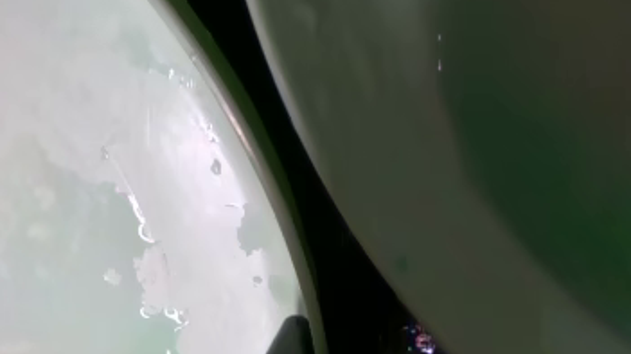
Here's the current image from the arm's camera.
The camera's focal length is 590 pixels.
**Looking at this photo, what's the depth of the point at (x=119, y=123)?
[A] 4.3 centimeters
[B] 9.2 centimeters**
B

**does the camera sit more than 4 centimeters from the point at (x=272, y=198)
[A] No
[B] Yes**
B

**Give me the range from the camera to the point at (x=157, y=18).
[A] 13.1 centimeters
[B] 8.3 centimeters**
B

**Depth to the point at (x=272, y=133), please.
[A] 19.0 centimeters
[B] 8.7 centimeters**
B

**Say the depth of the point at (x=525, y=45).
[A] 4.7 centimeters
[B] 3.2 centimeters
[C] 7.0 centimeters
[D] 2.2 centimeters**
C

